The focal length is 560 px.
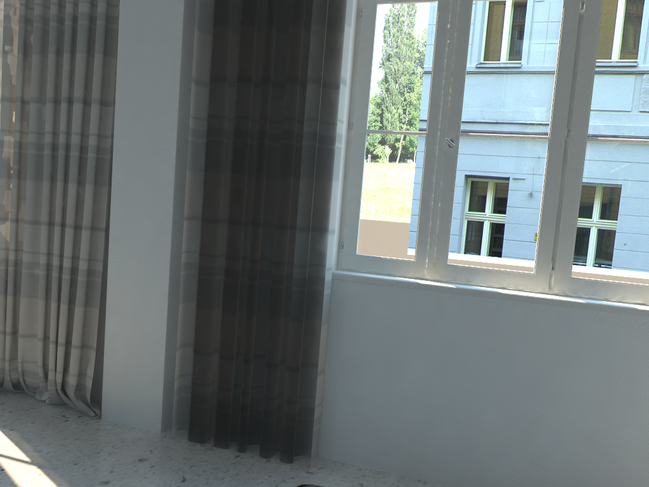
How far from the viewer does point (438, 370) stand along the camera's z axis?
2.56 m

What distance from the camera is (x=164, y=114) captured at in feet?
9.15

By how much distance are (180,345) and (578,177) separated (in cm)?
205

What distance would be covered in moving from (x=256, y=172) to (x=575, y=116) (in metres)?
1.43

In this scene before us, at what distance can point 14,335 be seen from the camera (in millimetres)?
3228

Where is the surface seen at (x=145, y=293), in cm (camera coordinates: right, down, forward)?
(-92, 22, 288)

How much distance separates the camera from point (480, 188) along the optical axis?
8.39 feet

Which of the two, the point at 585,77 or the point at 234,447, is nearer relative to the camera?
the point at 585,77

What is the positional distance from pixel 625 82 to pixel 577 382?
1.27 meters

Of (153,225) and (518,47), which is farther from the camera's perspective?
(153,225)

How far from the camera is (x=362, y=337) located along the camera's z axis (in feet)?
8.73

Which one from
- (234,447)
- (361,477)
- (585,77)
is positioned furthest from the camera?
(234,447)

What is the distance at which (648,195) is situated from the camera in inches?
92.4

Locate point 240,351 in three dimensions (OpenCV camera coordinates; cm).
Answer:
(-42, 51, 282)

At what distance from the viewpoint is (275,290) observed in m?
2.64

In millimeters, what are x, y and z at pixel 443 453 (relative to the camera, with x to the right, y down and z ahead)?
(544, 929, 2573)

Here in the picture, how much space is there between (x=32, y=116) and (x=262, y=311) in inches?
66.1

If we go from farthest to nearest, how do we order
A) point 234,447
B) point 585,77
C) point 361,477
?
1. point 234,447
2. point 361,477
3. point 585,77

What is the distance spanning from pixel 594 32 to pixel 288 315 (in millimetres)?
1840

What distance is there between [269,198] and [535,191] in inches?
48.5

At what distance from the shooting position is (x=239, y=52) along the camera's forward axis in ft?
8.63

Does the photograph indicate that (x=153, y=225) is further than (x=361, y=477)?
Yes

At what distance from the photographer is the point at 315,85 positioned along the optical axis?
2.52 meters
